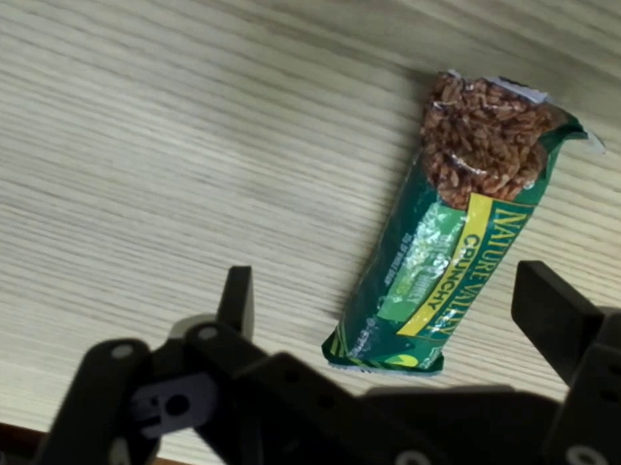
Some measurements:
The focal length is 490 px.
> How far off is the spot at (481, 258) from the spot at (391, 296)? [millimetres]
35 mm
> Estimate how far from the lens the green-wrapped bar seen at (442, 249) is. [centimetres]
17 cm
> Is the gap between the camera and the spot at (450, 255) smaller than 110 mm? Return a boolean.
false
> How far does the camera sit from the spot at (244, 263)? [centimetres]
21 cm
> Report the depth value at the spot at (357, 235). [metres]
0.20 m
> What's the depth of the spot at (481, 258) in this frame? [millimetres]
172 mm
